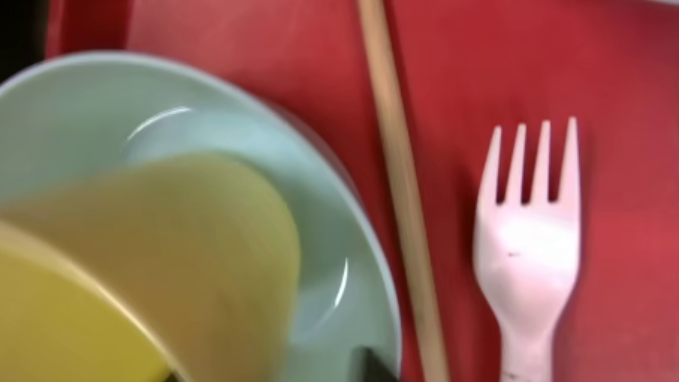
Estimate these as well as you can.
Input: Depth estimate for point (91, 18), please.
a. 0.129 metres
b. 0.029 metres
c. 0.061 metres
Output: a
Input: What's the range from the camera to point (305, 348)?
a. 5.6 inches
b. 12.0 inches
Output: a
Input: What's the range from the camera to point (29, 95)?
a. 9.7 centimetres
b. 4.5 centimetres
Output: a
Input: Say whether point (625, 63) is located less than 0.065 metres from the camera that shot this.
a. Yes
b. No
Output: b
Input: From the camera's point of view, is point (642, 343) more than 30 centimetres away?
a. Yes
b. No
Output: b
